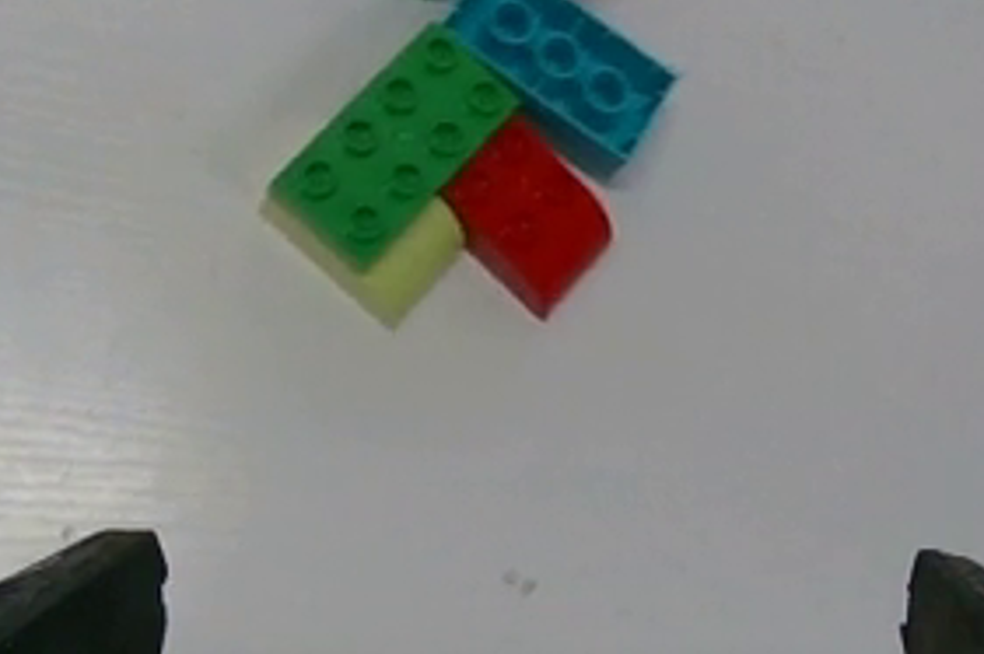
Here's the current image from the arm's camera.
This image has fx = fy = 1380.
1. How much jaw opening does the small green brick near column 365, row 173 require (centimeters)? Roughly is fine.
3
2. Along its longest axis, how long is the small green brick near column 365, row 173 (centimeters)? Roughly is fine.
6
